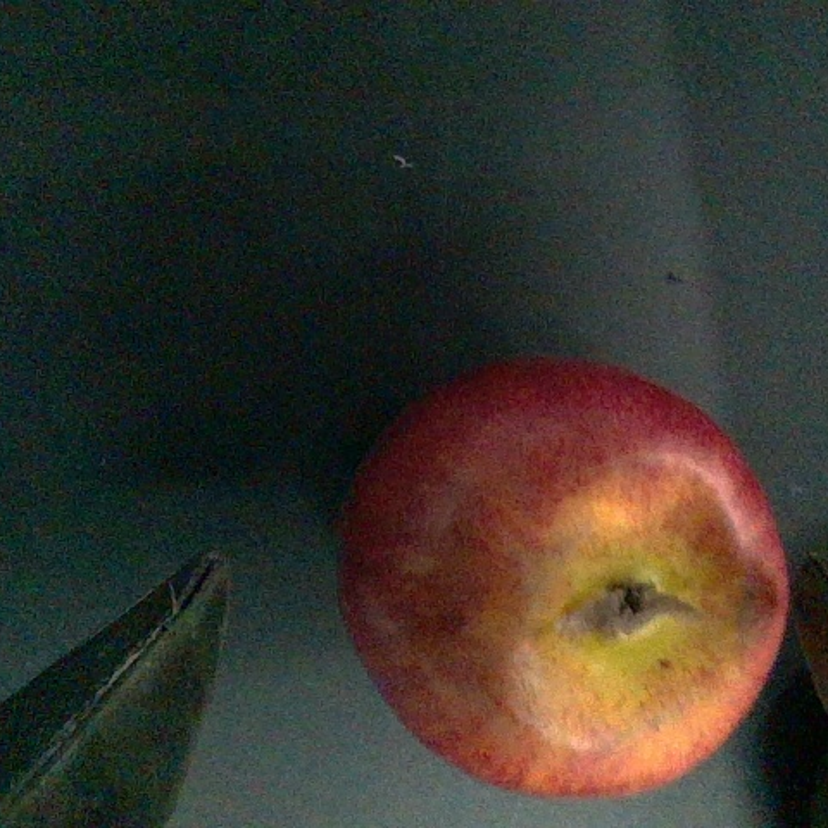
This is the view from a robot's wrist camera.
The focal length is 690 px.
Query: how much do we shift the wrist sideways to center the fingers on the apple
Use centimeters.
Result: right: 0.7
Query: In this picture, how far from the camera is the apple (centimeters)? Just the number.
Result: 9.1
